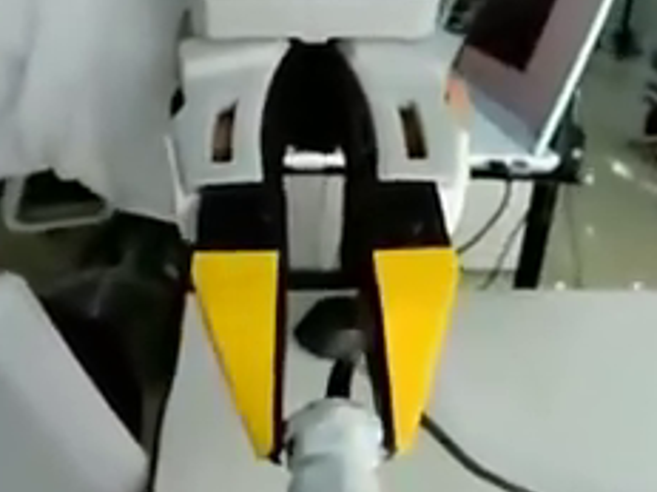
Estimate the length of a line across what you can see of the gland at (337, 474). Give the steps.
True span ≈ 1.9 cm
Edge pixels: (291, 474), (379, 474)
Span in the image = 379 - 291 = 88 px
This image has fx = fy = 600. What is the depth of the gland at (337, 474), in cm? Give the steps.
Depth = focal length · true span / span in the image = 600 · 1.9 / 88 = 13.0 cm
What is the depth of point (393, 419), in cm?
15.0
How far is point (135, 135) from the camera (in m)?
0.269
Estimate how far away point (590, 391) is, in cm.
47.2
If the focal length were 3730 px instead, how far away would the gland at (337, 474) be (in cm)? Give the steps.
Depth = focal length · true span / span in the image = 3730 · 1.9 / 88 = 80.5 cm
